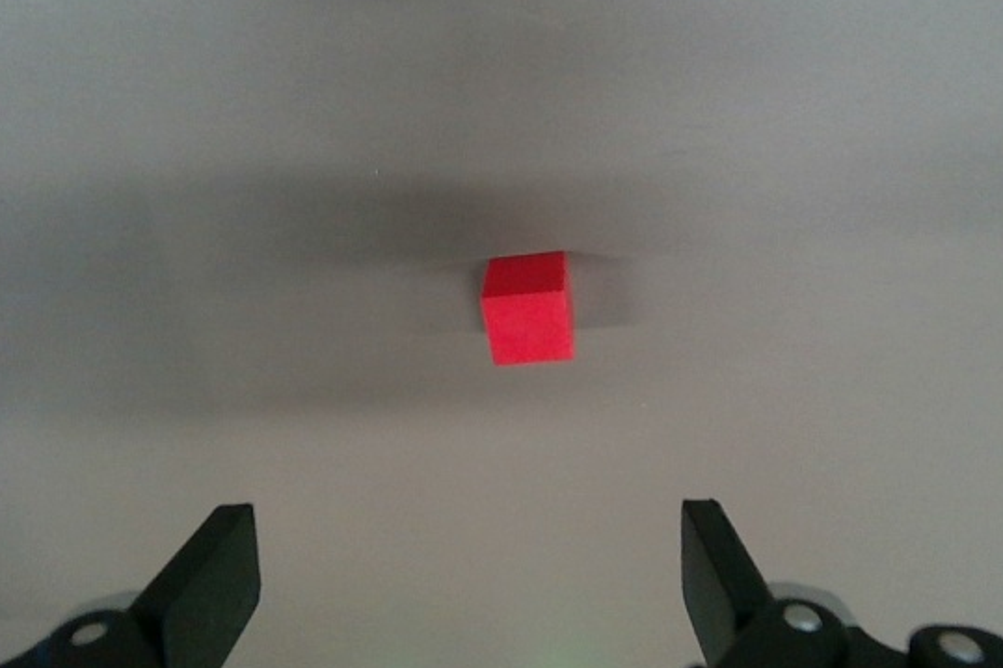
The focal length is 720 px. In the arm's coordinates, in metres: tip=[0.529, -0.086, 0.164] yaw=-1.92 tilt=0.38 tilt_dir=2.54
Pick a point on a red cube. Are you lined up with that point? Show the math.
Red cube: pixel (527, 289)
Spot straight below the gripper: (526, 204)
Gap right in the picture ≈ 0.002 m
Gap up in the picture ≈ -0.025 m
Picture right, in the arm's axes = (cos(yaw), sin(yaw)) = (cos(-1.92), sin(-1.92)) = (-0.342, -0.940)
Picture up, in the arm's axes = (-sin(yaw), cos(yaw)) = (0.940, -0.342)
Move = gap right × picture right + gap up × picture up = 0.002 × (-0.342, -0.940) + (-0.025) × (0.940, -0.342) = (-0.024, 0.007) m
Goal = tip + move = (0.529, -0.086) + (-0.024, 0.007) = (0.505, -0.079) m
Distance to move = √((-0.024)² + 0.007²) = 0.025 m
Lined up (within 0.02 m)? 0.025 ≥ 0.02, so no
